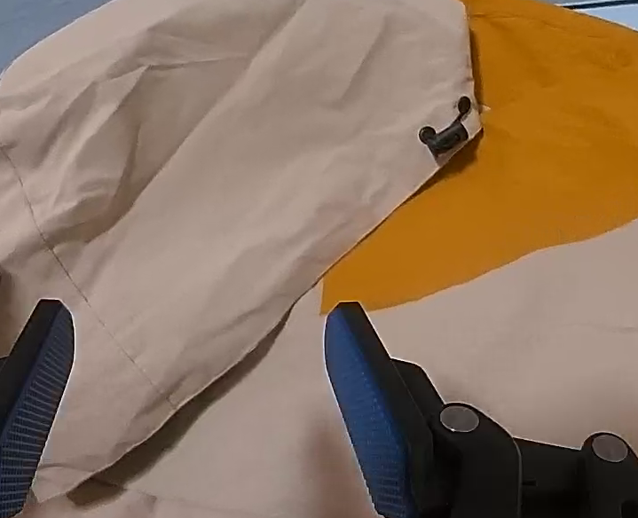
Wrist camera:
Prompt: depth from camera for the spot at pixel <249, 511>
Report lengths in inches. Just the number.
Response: 9.8

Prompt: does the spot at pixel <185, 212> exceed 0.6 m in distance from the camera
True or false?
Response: False.

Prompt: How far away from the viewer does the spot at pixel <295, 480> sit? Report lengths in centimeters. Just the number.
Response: 25.1

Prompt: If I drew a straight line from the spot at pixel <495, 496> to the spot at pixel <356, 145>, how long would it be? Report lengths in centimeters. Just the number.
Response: 23.3

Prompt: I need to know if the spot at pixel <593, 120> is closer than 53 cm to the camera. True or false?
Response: True.

